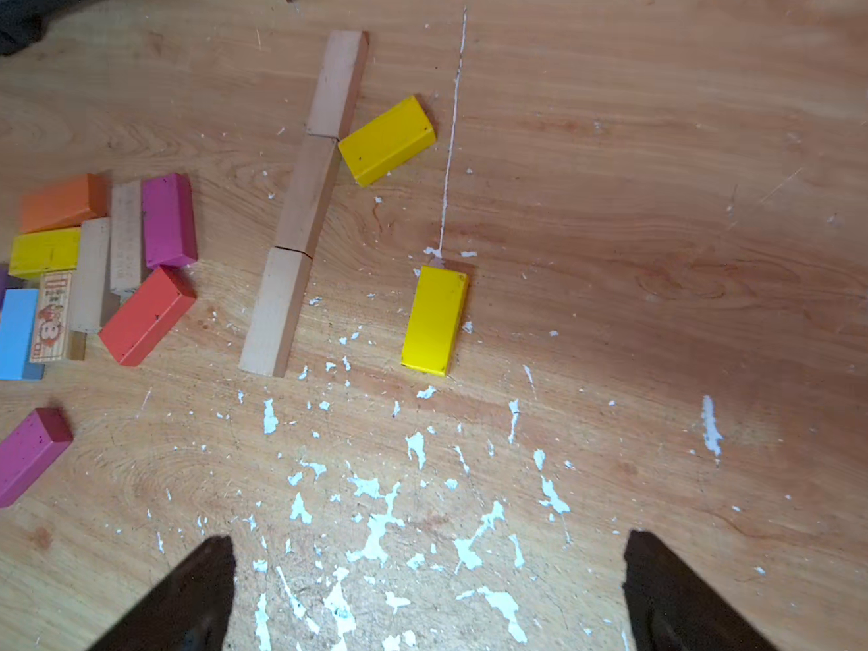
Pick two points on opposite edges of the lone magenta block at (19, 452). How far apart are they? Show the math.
True span ≈ 3.2 cm
Endpoints: (5, 439), (41, 474)
Apparent span = √((41 − 5)² + (474 − 439)²) = 50 px
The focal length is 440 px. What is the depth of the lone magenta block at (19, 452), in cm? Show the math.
Distance = focal length × true span ÷ apparent span = 440 × 3.2 ÷ 50 = 28.2 cm
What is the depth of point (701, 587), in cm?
7.5
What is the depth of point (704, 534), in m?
0.23
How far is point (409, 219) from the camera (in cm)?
29.2
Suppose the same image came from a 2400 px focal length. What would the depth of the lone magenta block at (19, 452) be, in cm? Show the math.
Distance = focal length × true span ÷ apparent span = 2400 × 3.2 ÷ 50 = 153.6 cm
